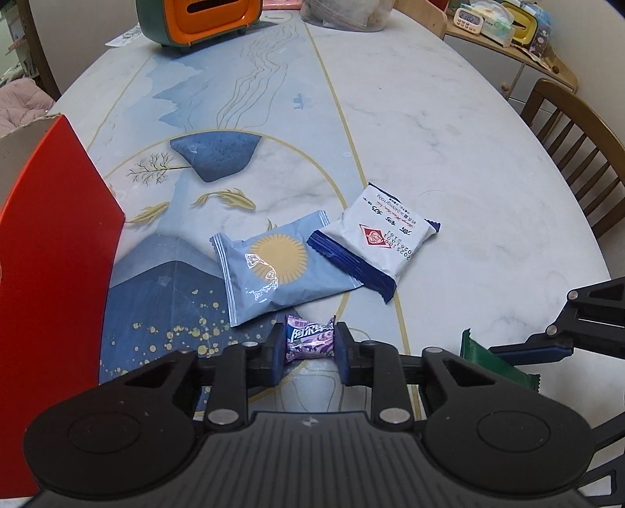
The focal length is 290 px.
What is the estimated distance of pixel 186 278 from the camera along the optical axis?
184 mm

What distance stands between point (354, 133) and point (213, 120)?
0.473 ft

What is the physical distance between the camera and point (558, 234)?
22.5 cm

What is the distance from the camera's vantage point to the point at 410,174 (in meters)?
0.24

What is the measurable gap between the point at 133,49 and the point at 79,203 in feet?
1.73

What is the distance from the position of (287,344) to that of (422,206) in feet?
0.51

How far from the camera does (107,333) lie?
16.0cm

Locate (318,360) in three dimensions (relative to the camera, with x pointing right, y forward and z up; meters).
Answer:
(0.005, 0.164, -0.058)

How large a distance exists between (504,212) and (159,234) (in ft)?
0.98

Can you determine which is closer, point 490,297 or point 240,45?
point 490,297

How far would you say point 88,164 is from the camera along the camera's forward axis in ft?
0.47

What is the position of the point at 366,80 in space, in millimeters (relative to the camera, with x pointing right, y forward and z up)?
(75, 322, 233)

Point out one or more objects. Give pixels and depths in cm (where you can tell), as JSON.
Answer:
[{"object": "orange-and-green container", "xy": [199, 19], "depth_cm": 31.9}, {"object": "table", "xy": [449, 129], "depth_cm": 28.4}, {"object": "clear bag", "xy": [347, 12]}, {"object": "pale blue packet", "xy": [279, 266], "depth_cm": 17.3}, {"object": "white packet", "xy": [381, 238], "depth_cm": 18.5}]

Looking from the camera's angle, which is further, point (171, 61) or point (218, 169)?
point (171, 61)

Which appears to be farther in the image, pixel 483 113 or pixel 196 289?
pixel 483 113

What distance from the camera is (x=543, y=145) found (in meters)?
0.63

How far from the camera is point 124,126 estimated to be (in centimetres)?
26.3

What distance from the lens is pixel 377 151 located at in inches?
9.93
